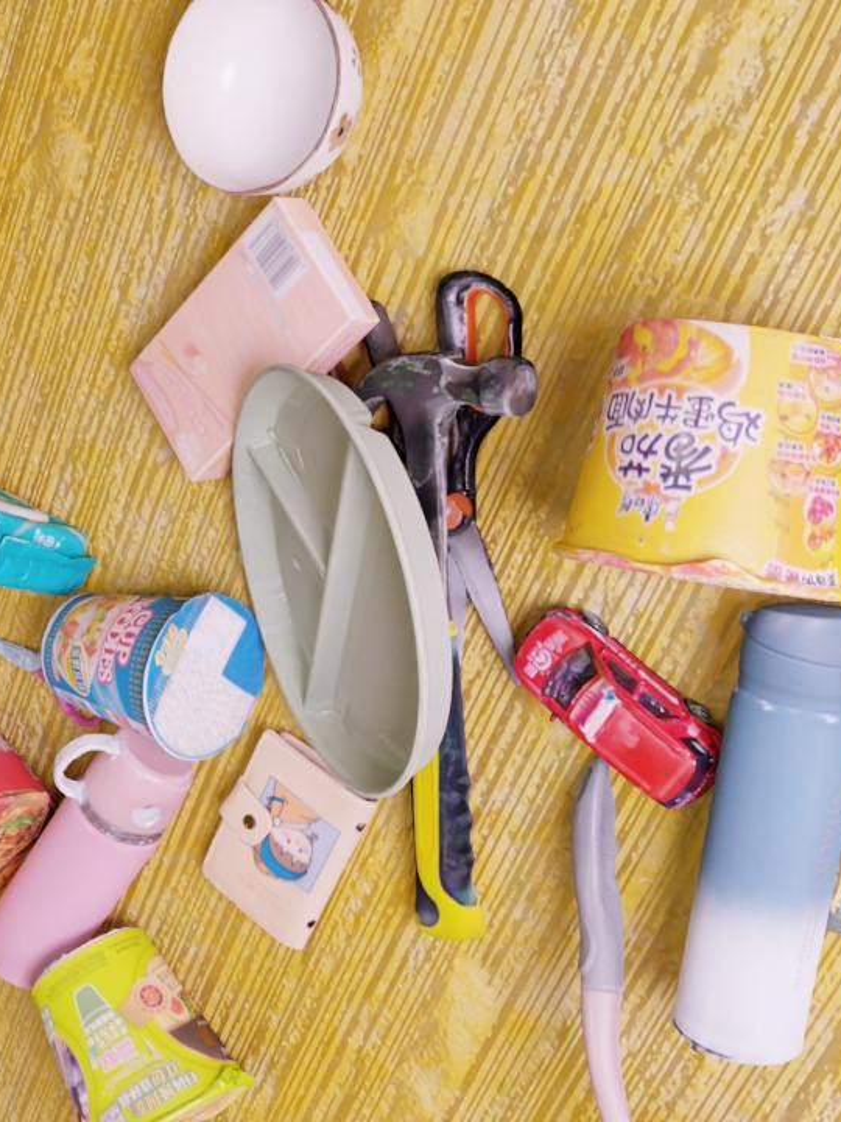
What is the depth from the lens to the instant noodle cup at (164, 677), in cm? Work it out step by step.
Edges: (35, 670), (265, 670)
Actual span parallel to the image plane ≈ 13.7 cm
Span in pixels = 265 - 35 = 230 px
Focal length ≈ 1430 px
Distance = focal length × actual span / span in pixels = 1430 × 13.7 / 230 = 85.2 cm
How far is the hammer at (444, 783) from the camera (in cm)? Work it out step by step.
Edges: (477, 363), (425, 933)
Actual span parallel to the image plane ≈ 30.5 cm
Span in pixels = √((477 - 425)² + (933 - 363)²) = 572 px
Distance = focal length × actual span / span in pixels = 1430 × 30.5 / 572 = 76.2 cm
